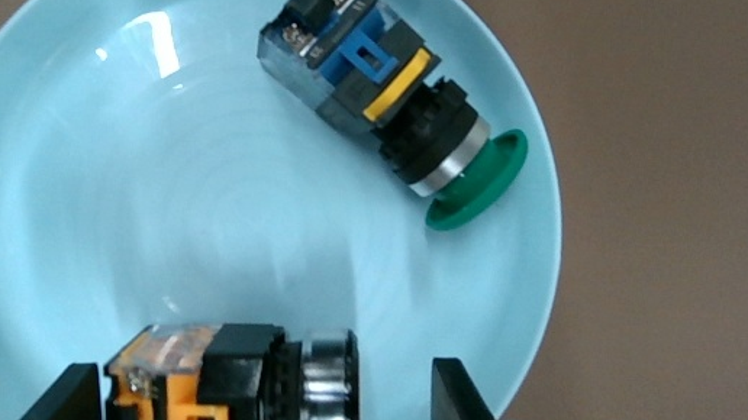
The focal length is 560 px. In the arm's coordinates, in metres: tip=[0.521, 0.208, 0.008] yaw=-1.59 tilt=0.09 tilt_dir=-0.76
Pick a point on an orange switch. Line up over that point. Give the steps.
Orange switch: at (229, 394)
Where the gripper would land: (269, 373)
Gap right in the image ≈ -0.010 m
Gap up in the image ≈ 0.002 m
Image right, in the arm's axes = (cos(yaw), sin(yaw)) = (cos(-1.59), sin(-1.59)) = (-0.019, -1.000)
Image up, in the arm's axes = (-sin(yaw), cos(yaw)) = (1.000, -0.019)
Move = gap right × image right + gap up × image up = -0.010 × (-0.019, -1.000) + 0.002 × (1.000, -0.019) = (0.002, 0.010) m
Goal = tip + move = (0.521, 0.208) + (0.002, 0.010) = (0.523, 0.218) m
Length of the move = √(0.002² + 0.010²) = 0.010 m
Lined up to begin with (within 0.02 m)? 0.010 < 0.02, so yes
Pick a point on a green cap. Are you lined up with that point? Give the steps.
Green cap: at (479, 181)
Where the gripper would land: (269, 373)
Gap right in the image ≈ 0.060 m
Gap up in the image ≈ 0.056 m
Image right, in the arm's axes = (cos(yaw), sin(yaw)) = (cos(-1.59), sin(-1.59)) = (-0.019, -1.000)
Image up, in the arm's axes = (-sin(yaw), cos(yaw)) = (1.000, -0.019)
Move = gap right × image right + gap up × image up = 0.060 × (-0.019, -1.000) + 0.056 × (1.000, -0.019) = (0.055, -0.061) m
Goal = tip + move = (0.521, 0.208) + (0.055, -0.061) = (0.576, 0.147) m
Length of the move = √(0.055² + (-0.061)²) = 0.082 m
Lined up (within 0.02 m)? 0.082 ≥ 0.02, so no
